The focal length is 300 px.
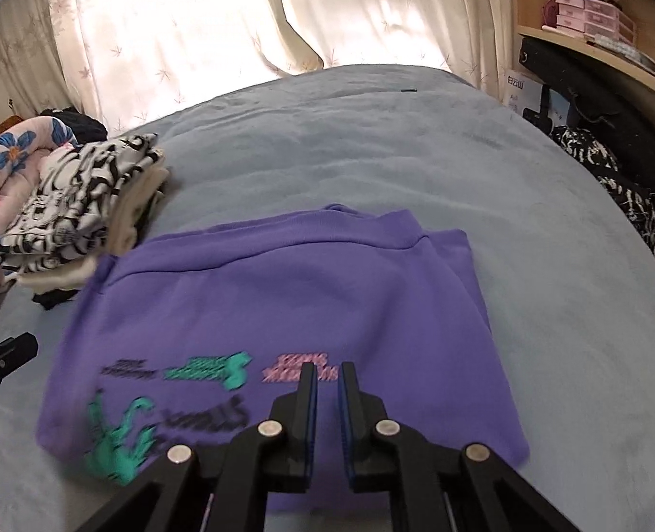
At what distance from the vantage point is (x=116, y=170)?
33.7cm

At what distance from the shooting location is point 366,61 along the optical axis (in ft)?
3.103

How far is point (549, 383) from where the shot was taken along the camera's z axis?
181mm

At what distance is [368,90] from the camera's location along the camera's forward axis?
26.87 inches

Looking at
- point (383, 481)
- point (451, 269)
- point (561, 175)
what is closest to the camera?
point (383, 481)

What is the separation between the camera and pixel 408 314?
238 millimetres

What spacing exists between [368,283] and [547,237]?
0.246 m

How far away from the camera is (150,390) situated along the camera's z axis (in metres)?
0.178

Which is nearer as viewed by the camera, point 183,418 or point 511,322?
point 183,418

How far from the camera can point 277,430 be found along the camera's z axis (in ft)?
0.232

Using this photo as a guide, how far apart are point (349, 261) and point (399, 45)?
1.112 metres

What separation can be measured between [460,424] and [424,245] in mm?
174

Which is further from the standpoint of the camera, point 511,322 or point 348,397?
point 511,322

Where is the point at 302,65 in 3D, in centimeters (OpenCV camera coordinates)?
(-9.4, -78.2, 94.7)

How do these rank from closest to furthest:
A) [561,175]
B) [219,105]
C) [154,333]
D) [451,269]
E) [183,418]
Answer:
[183,418] → [154,333] → [451,269] → [561,175] → [219,105]

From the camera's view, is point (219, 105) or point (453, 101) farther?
point (219, 105)

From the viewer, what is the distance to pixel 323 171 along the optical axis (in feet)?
1.439

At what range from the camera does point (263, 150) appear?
0.518 m

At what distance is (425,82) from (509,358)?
81.4cm

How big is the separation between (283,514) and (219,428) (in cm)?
7.9

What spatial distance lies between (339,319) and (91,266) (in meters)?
0.360

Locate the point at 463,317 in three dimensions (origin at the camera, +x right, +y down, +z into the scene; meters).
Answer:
(0.113, 0.041, 0.223)

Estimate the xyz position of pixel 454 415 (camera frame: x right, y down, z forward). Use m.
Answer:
(0.092, 0.104, 0.177)
